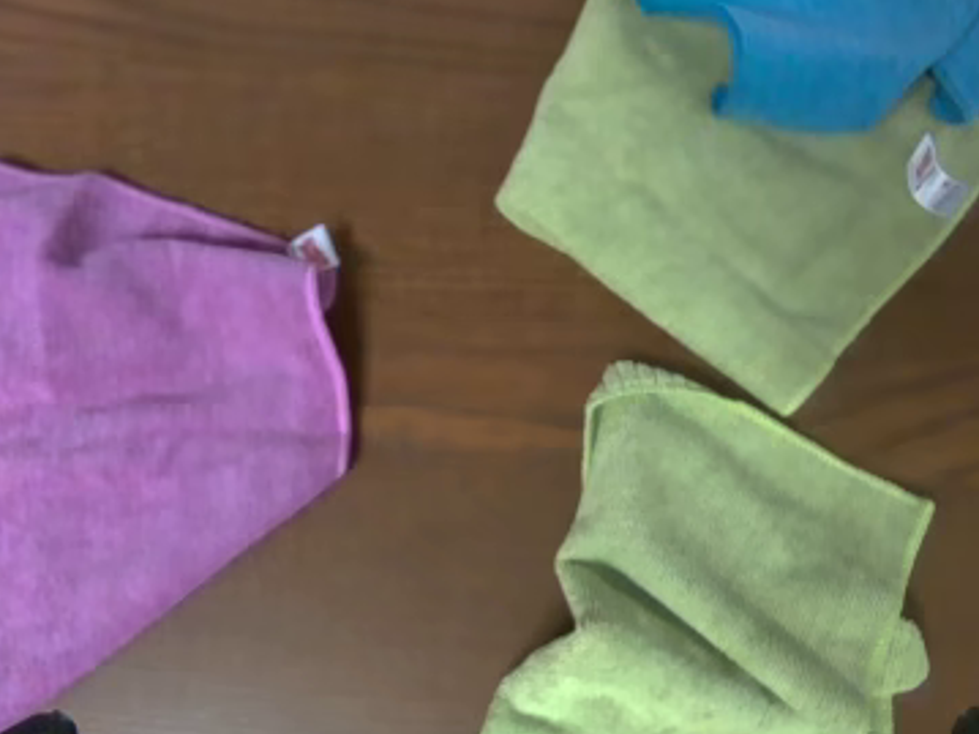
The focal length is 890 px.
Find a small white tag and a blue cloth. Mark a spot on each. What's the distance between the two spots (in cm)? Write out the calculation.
Small white tag: at (936, 189), depth ≈ 41.4 cm
Blue cloth: at (841, 31), depth ≈ 38.1 cm
Gap in the image plane ≈ 8.2 cm
Depth gap = 41.4 - 38.1 = 3.3 cm
Distance = sqrt(gap in the image plane^2 + depth gap^2) = sqrt(8.2^2 + 3.3^2) = 8.8 cm
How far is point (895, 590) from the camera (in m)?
0.368
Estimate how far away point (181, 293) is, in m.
0.408
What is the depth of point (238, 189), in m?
0.430
